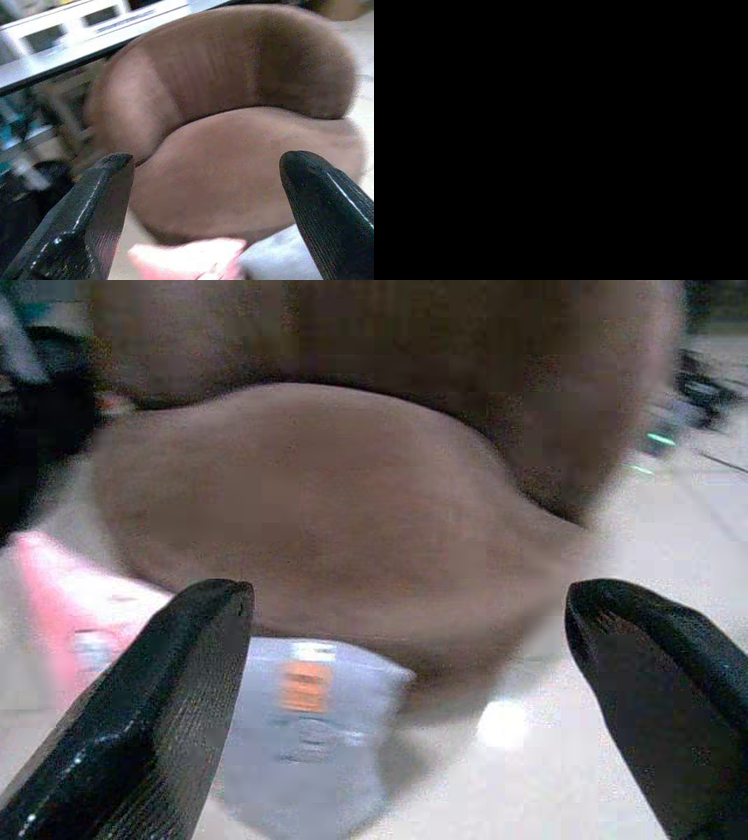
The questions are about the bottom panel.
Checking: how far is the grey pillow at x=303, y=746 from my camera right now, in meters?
0.492 meters
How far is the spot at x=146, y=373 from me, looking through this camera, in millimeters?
803 millimeters
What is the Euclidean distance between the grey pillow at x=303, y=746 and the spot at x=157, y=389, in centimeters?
65.6 centimeters
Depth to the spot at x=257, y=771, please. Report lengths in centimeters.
52.5 centimeters
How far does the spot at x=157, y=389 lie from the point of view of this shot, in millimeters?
818 millimeters
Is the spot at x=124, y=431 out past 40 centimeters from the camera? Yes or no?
yes
